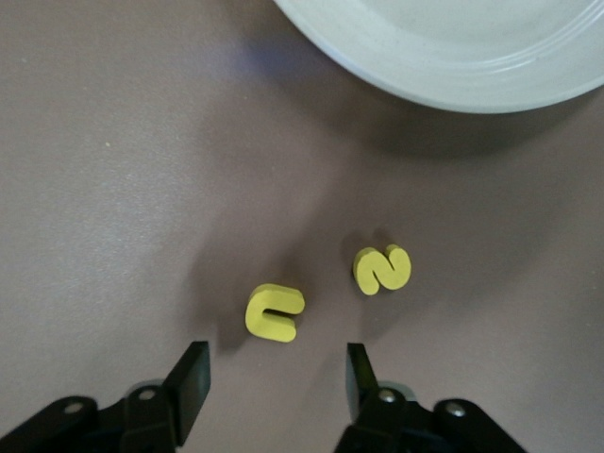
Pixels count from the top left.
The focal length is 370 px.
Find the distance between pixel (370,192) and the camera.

Roughly 159 mm.

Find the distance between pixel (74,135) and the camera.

Roughly 143 mm.

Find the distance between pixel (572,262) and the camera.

Roughly 176 mm.

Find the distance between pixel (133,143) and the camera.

Roughly 146 mm.

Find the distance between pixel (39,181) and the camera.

Roughly 146 mm.

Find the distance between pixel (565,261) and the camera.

Roughly 175 mm.

